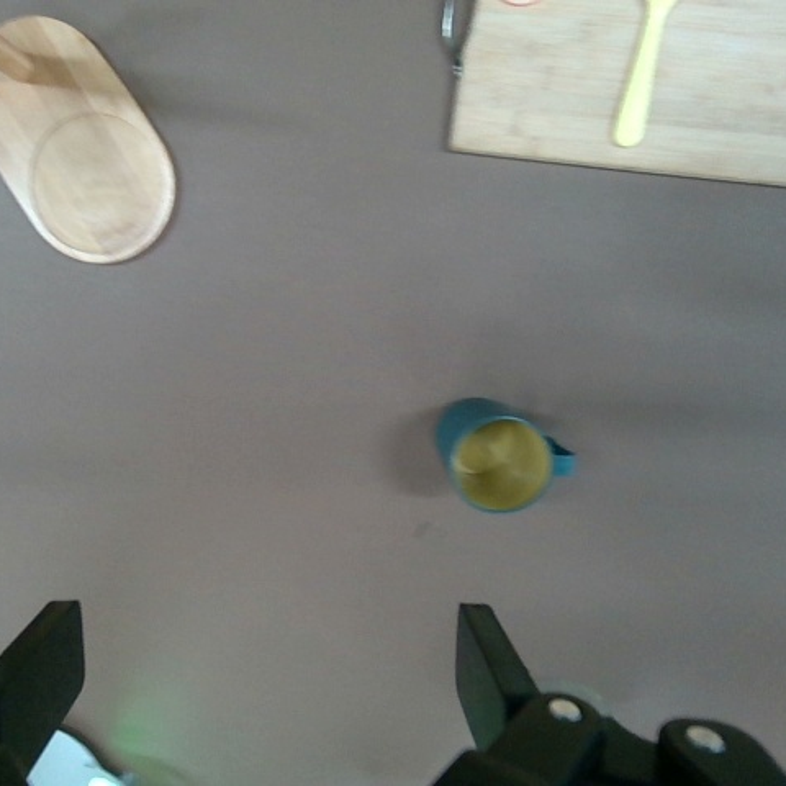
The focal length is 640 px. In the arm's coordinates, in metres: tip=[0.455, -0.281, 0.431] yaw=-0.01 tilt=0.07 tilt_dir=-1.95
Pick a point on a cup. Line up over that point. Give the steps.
Cup: at (503, 462)
Where the gripper would land: (310, 395)
Error right in the picture ≈ 0.170 m
Error up in the picture ≈ -0.056 m
Picture right, in the arm's axes = (cos(yaw), sin(yaw)) = (cos(-0.01), sin(-0.01)) = (1.000, -0.010)
Picture up, in the arm's axes = (-sin(yaw), cos(yaw)) = (0.010, 1.000)
Move = error right × picture right + error up × picture up = 0.170 × (1.000, -0.010) + (-0.056) × (0.010, 1.000) = (0.169, -0.058) m
Goal = tip + move = (0.455, -0.281) + (0.169, -0.058) = (0.624, -0.339) m
Length of the move = √(0.169² + (-0.058)²) = 0.179 m
Lined up before the move (within 0.02 m)? 0.179 ≥ 0.02, so no
